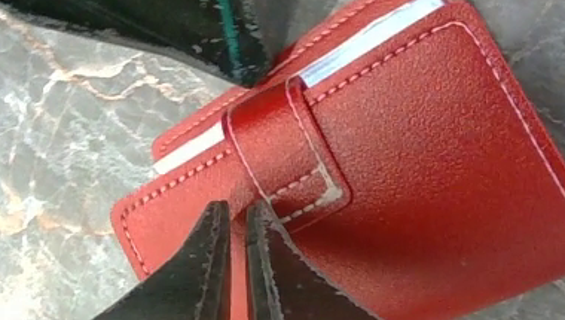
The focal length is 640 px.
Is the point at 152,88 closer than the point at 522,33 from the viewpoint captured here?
No

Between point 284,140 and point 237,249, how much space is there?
0.04m

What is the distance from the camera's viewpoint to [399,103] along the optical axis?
0.14 m

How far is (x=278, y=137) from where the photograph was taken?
149 millimetres

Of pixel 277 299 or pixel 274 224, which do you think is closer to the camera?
pixel 277 299

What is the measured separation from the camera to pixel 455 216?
139 millimetres

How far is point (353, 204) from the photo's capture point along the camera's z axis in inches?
5.69

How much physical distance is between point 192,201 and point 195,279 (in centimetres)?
6.4

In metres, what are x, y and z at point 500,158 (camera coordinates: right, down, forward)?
(0.044, 0.000, 0.133)

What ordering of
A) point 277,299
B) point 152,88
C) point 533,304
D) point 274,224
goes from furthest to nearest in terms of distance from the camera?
point 152,88 > point 533,304 > point 274,224 > point 277,299

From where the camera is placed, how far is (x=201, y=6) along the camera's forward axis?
0.538ft

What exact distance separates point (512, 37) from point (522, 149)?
4.2 centimetres

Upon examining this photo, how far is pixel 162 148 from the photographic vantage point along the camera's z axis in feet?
0.58

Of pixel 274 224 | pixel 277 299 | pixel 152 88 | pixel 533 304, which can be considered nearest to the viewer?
pixel 277 299

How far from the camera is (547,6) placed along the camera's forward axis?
15.7 centimetres

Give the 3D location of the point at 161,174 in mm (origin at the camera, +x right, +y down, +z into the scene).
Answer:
(-31, 4, 163)

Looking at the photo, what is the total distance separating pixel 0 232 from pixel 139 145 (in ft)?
0.25

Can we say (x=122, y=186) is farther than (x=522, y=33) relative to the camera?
Yes

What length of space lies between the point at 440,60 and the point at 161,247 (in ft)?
0.27

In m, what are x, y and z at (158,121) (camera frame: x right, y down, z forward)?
(-0.041, -0.013, 0.208)

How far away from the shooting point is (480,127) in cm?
13.3

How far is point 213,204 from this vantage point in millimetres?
139

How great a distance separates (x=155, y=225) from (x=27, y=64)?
0.355 ft
